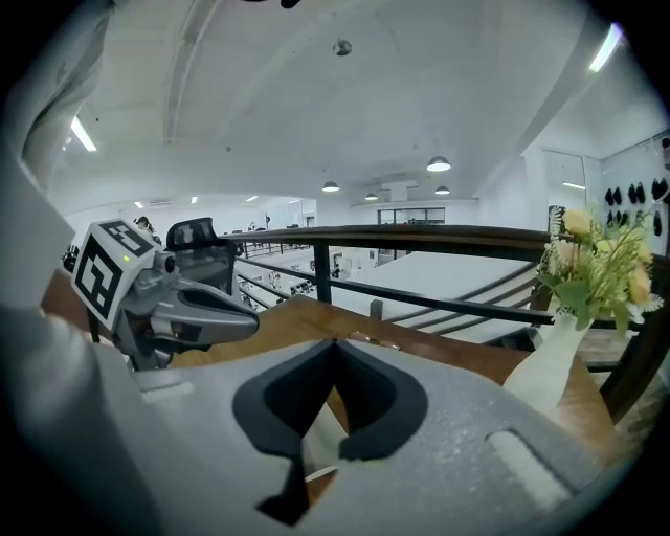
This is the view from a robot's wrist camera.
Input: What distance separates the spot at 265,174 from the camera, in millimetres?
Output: About 3820 mm.
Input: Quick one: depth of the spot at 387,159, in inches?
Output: Estimated at 149.6 in.
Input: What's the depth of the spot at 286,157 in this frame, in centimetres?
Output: Looks like 361.5 cm.
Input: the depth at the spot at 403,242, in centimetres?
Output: 44.3 cm.
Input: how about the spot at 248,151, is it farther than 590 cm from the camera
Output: no
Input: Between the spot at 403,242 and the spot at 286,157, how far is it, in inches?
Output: I'd say 174.7 in.
